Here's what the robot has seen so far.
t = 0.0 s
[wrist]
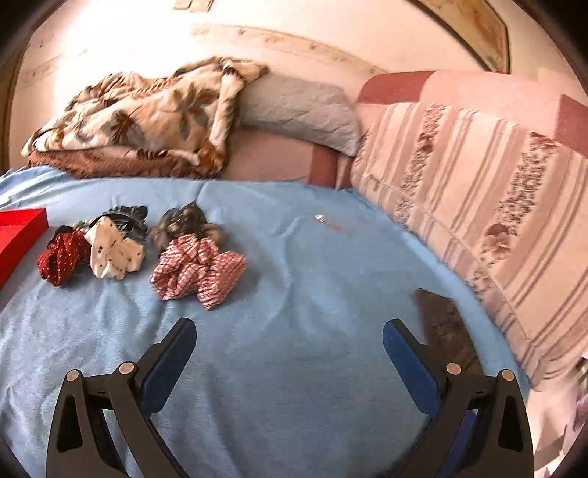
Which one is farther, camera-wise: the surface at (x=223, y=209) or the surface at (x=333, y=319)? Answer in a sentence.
The surface at (x=223, y=209) lies farther out.

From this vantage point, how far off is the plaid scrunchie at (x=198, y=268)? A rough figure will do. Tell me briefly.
Maybe 20 centimeters.

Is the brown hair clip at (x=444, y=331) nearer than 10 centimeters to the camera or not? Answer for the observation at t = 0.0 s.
Nope.

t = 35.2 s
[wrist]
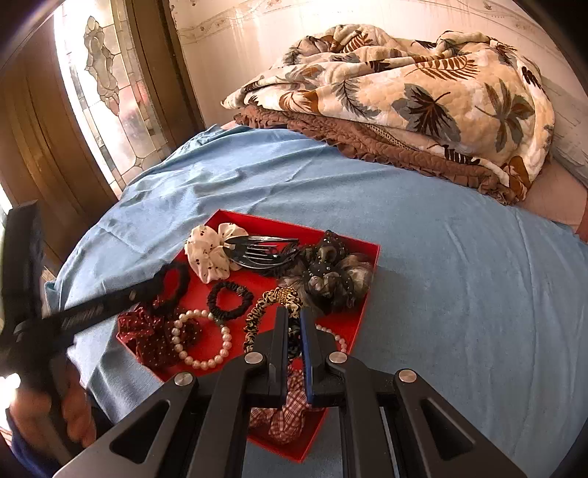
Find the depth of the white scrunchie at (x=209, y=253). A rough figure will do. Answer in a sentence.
The depth is 27 centimeters.

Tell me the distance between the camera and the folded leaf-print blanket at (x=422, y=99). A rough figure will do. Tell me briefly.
Approximately 29 centimeters.

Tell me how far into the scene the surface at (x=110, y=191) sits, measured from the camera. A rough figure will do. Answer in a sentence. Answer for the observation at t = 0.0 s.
I'd say 37 centimeters.

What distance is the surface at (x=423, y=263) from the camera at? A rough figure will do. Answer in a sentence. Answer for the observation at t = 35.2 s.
The surface at (x=423, y=263) sits about 26 centimeters away.

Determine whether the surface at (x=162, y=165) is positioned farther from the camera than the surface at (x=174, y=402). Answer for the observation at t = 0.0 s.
Yep.

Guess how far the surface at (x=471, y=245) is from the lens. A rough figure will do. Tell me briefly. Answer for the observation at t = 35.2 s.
Around 26 centimeters.

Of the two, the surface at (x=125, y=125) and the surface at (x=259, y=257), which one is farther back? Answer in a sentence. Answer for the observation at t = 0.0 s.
The surface at (x=125, y=125) is the farther one.

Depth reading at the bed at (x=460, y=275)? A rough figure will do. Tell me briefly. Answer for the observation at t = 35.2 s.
Around 24 centimeters.

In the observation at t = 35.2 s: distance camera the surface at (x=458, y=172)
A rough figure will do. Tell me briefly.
About 35 centimeters.

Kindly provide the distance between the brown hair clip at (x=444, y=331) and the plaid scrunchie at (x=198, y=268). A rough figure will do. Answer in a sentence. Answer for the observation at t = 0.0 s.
It's about 29 centimeters.

